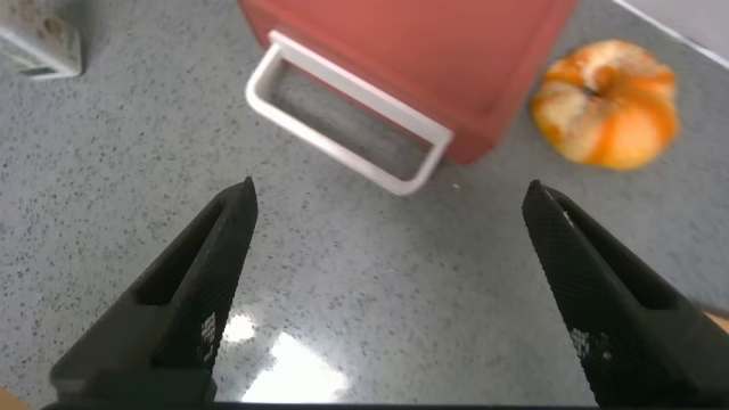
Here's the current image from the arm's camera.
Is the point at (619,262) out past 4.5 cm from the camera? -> Yes
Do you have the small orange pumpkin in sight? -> Yes
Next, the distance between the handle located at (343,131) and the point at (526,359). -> 23.9 cm
